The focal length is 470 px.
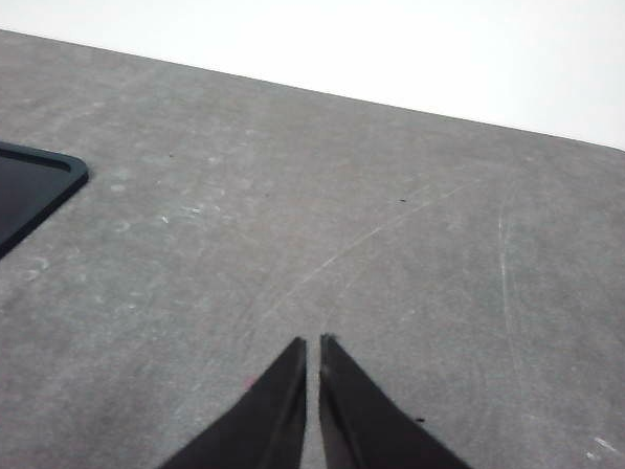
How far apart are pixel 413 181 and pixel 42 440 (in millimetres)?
392

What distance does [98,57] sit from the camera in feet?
2.16

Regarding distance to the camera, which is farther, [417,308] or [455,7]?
[455,7]

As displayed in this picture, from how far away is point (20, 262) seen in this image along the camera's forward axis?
29.9cm

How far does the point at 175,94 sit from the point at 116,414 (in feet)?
1.49

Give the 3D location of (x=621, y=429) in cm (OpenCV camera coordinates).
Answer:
(17.5, 11.1, 26.7)

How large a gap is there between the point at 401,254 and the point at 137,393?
0.727ft

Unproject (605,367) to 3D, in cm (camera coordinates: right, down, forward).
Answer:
(19.0, 8.7, 30.8)

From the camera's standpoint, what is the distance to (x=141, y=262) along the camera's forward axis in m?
0.32

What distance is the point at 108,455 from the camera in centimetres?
20.9

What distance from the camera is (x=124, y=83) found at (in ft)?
1.94

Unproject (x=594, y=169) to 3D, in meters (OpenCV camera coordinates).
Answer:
(0.365, -0.085, 0.618)

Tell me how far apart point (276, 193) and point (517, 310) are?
0.22 meters

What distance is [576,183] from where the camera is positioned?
56.6 centimetres

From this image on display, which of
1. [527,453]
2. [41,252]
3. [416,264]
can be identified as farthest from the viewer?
[416,264]

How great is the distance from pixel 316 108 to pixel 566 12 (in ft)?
1.11

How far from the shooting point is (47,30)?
0.69 meters

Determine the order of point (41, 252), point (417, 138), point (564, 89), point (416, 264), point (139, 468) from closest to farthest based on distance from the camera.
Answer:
point (139, 468) → point (41, 252) → point (416, 264) → point (417, 138) → point (564, 89)

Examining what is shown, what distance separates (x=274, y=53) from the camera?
671 millimetres

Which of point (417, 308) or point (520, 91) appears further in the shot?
point (520, 91)

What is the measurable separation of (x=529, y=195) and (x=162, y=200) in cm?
38.0

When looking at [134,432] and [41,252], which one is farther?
[41,252]

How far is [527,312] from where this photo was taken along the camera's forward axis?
343 mm
